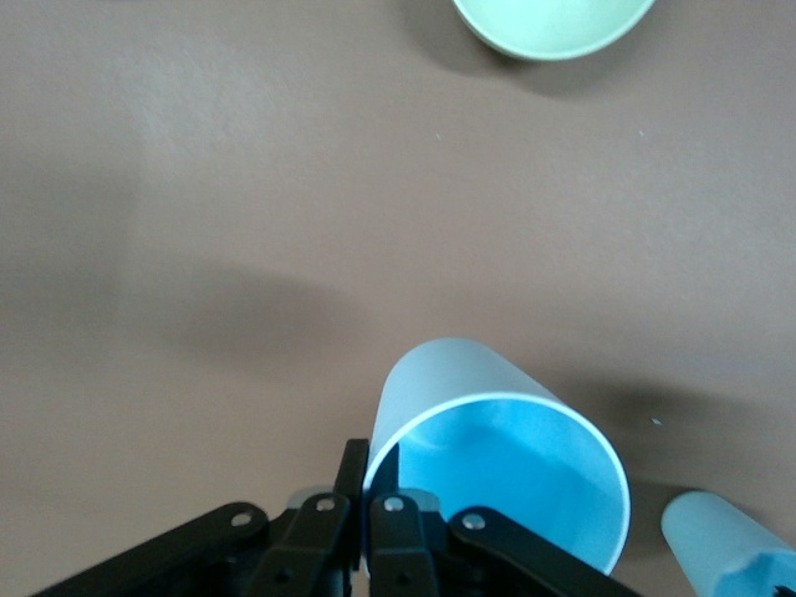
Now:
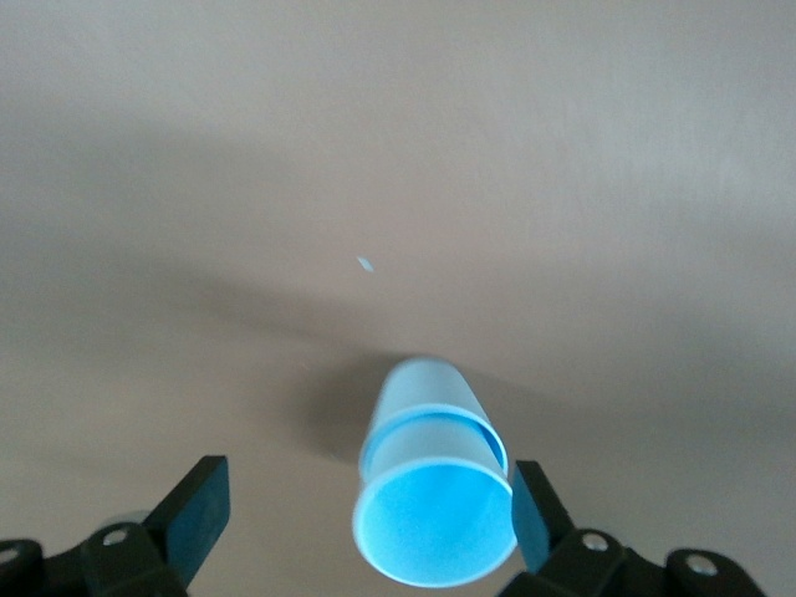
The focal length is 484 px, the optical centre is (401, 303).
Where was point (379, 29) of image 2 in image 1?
[684, 255]
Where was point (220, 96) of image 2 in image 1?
[562, 302]
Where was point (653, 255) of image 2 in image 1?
out of view
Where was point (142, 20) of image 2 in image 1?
[513, 254]
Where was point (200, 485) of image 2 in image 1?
on the gripper
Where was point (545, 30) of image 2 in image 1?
out of view
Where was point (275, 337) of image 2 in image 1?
hidden
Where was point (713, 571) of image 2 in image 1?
on the gripper
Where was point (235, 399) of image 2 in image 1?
hidden
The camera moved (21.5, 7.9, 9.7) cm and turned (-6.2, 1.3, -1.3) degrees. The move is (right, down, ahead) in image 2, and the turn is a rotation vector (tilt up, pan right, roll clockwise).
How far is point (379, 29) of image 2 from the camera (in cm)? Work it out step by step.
Same point in image 1: (684, 255)
Lens distortion: small
Without the rotation = (684, 255) rotated by (6.2, -1.3, 1.3) degrees = (675, 209)
Shift in x = 675 - 379 = 296 px
Pixels from centre = 675 - 401 = 274 px
Depth = (focal length * move right - pixels from centre * move ahead) / shift = (484 * 21.5 - 274 * 9.7) / 296 = (10406 - 2657.8) / 296 = 7748.2 / 296 = 26.2 cm
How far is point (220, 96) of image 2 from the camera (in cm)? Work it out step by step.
Same point in image 1: (562, 302)
Lens distortion: small
Without the rotation = (562, 302) rotated by (6.2, -1.3, 1.3) degrees = (551, 253)
Shift in x = 551 - 220 = 331 px
Pixels from centre = 551 - 401 = 150 px
Depth = (focal length * move right - pixels from centre * move ahead) / shift = (484 * 21.5 - 150 * 9.7) / 331 = (10406 - 1455) / 331 = 8951 / 331 = 27.0 cm
